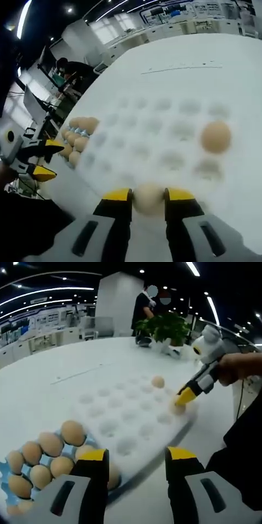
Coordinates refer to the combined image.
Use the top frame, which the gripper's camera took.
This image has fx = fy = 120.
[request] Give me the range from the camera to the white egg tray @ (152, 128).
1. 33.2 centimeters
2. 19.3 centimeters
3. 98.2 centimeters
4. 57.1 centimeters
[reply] 2
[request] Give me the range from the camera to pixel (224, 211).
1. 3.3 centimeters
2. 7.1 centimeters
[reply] 2
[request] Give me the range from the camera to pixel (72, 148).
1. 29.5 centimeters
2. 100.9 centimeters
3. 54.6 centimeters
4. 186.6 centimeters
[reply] 1
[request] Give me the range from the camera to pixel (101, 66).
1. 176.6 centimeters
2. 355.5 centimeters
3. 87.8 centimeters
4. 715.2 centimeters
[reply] 1
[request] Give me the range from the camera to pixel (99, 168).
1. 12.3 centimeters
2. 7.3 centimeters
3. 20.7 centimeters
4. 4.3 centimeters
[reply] 3
